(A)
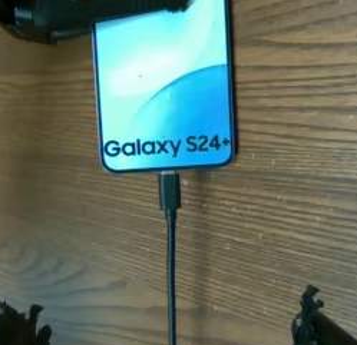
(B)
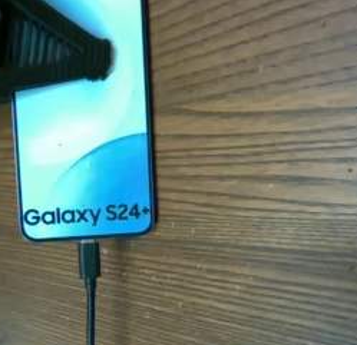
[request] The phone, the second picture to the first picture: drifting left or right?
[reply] right
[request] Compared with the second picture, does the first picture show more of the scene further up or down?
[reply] down
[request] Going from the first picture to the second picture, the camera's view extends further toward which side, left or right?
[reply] right
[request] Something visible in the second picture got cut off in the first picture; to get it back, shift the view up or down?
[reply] up
